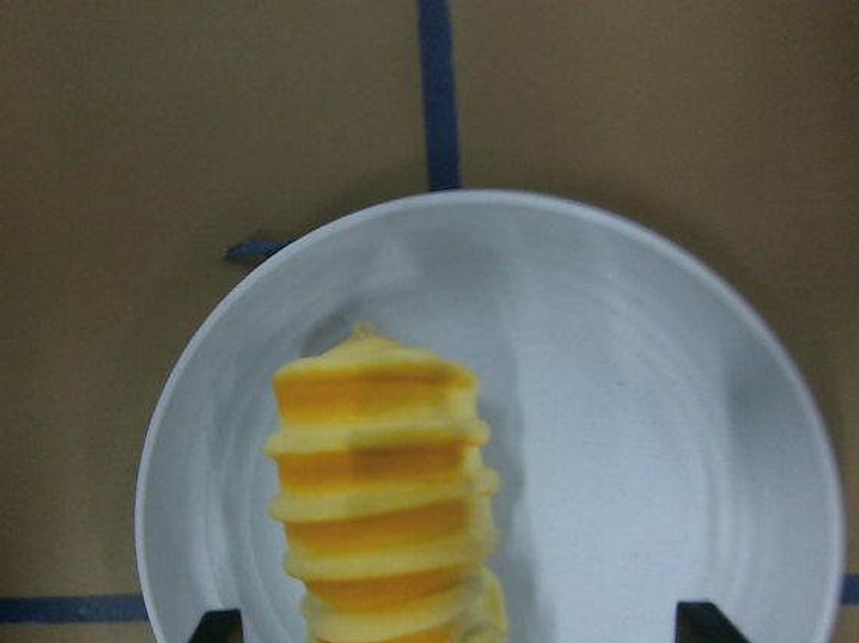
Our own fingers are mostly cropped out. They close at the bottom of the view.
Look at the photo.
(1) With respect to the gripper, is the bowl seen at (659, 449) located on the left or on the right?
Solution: Right.
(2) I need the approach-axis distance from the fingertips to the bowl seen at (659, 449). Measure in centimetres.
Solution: 5.8 cm.
